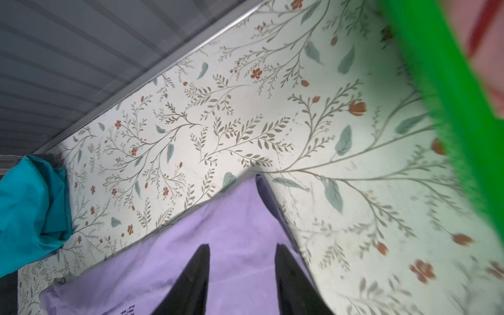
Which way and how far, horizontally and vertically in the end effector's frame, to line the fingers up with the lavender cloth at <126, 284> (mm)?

left 201 millimetres, down 245 millimetres

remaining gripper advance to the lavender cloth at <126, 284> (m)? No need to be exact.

about 0.12 metres

